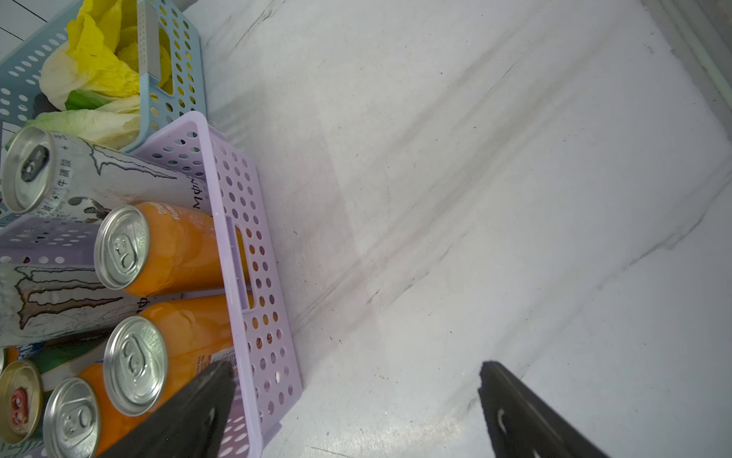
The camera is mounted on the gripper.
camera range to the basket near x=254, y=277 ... 0.219 metres
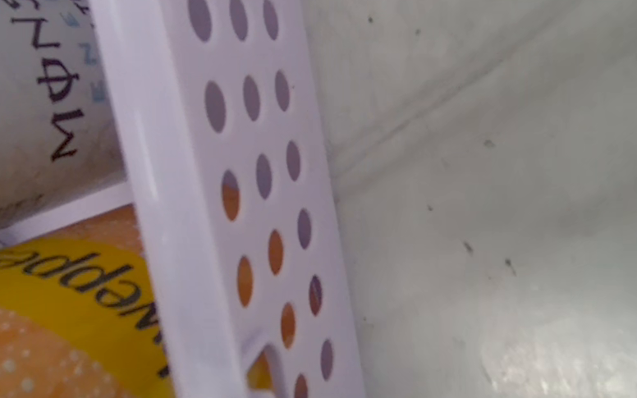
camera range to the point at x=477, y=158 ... 0.132 metres
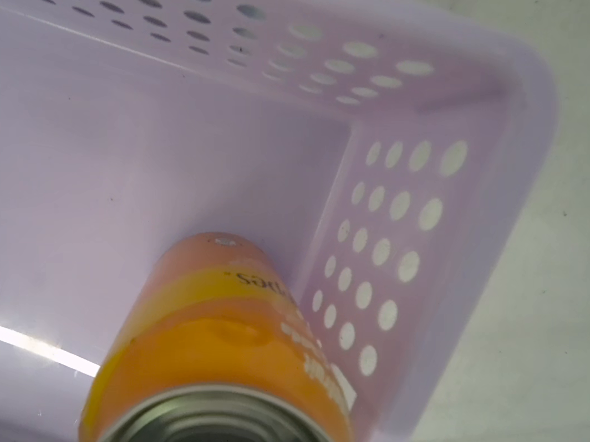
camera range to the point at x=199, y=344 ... 0.071 metres
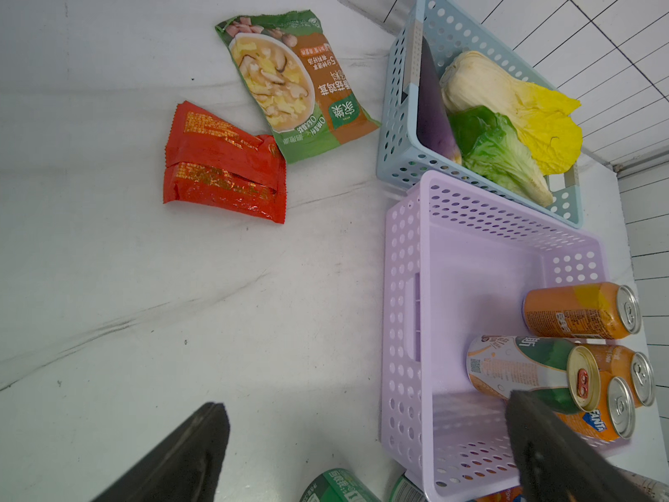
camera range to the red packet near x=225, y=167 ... 0.239 metres
